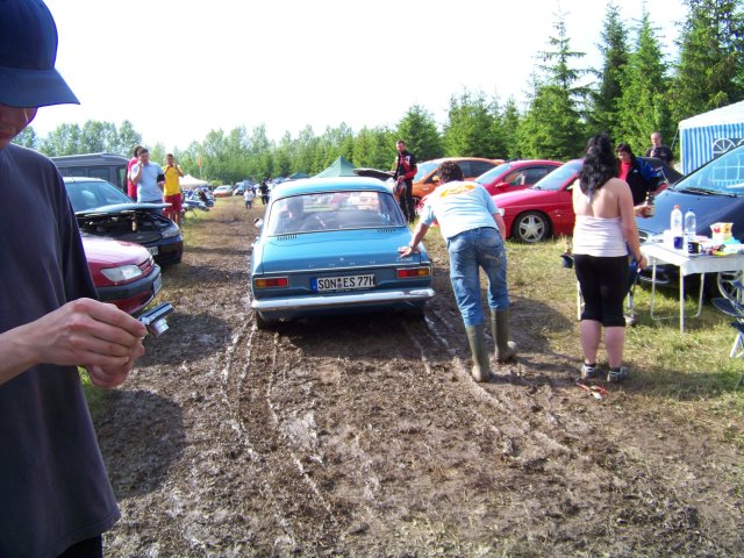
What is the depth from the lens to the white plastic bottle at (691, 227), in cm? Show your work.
Edges: (690, 210), (690, 240)
True span across the line of sight ≈ 30.6 cm
Span in pixels = 240 - 210 = 30 px
Focal length ≈ 630 px
Distance = focal length · true span / span in pixels = 630 · 30.6 / 30 = 642.6 cm
